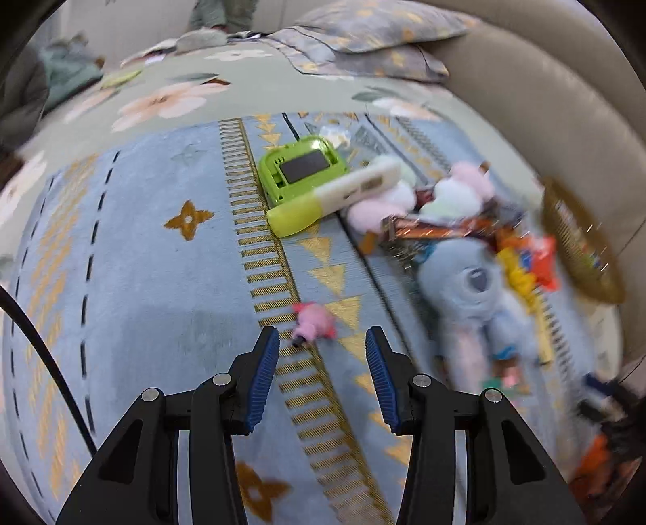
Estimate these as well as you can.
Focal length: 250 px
distance camera to pixel (393, 401) (centimeters) = 7.1
foreground pick, pixel (222, 69) vs pixel (329, 304) = pixel (329, 304)
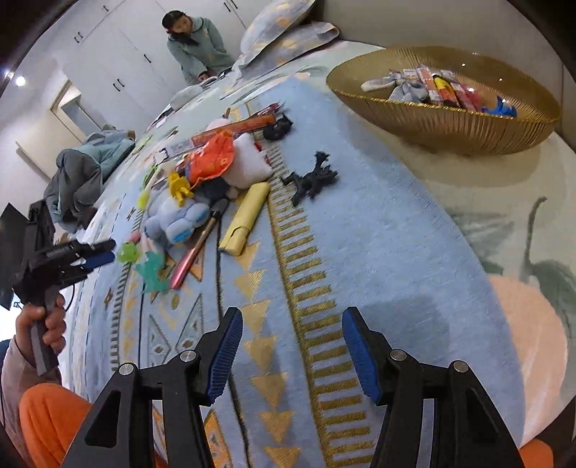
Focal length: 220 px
distance camera to pixel (331, 130) (centimeters) = 22.8
foreground pick, pixel (454, 265) vs pixel (323, 219) = pixel (454, 265)
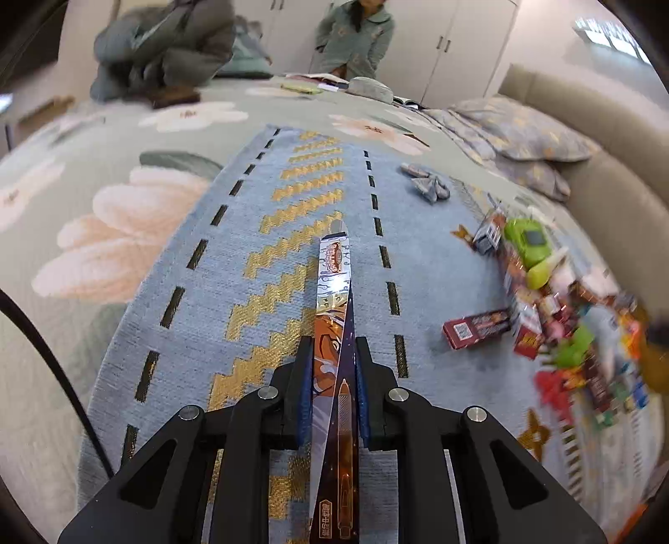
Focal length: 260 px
distance camera to pixel (516, 332) (centimeters) = 13.0
foreground pick, pixel (358, 170) vs pixel (470, 447) = pixel (470, 447)
